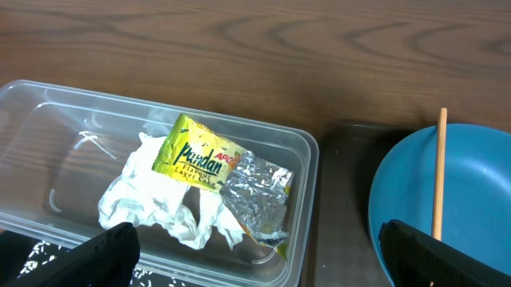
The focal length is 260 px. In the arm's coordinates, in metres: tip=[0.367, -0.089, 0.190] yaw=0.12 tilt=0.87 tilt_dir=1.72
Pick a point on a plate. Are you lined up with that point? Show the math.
Plate: pixel (476, 226)
Spot straight below the gripper: (261, 247)
Offset right in the image: about 0.224 m
Offset up in the image: about 0.023 m
Image right, in the arm's axes = (cos(yaw), sin(yaw)) = (cos(0.12), sin(0.12)) = (0.993, 0.120)
Image up, in the arm's axes = (-sin(yaw), cos(yaw)) = (-0.120, 0.993)
Move = offset right * image right + offset up * image up = 0.224 * (0.993, 0.120) + 0.023 * (-0.120, 0.993) = (0.220, 0.050) m
Target = tip + move = (0.367, -0.089) + (0.220, 0.050) = (0.587, -0.039) m
Length of the move = sqrt(0.220^2 + 0.050^2) = 0.226 m
Lined up (within 0.02 m)? 0.226 >= 0.02, so no
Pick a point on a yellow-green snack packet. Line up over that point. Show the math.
Yellow-green snack packet: pixel (197, 159)
Spot straight below the gripper: (261, 247)
Offset right in the image: about -0.059 m
Offset up in the image: about 0.077 m
Image right, in the arm's axes = (cos(yaw), sin(yaw)) = (cos(0.12), sin(0.12)) = (0.993, 0.120)
Image up, in the arm's axes = (-sin(yaw), cos(yaw)) = (-0.120, 0.993)
Move = offset right * image right + offset up * image up = -0.059 * (0.993, 0.120) + 0.077 * (-0.120, 0.993) = (-0.068, 0.069) m
Target = tip + move = (0.367, -0.089) + (-0.068, 0.069) = (0.299, -0.020) m
Length of the move = sqrt((-0.068)^2 + 0.069^2) = 0.097 m
Lined up before the move (within 0.02 m)? 0.097 >= 0.02, so no
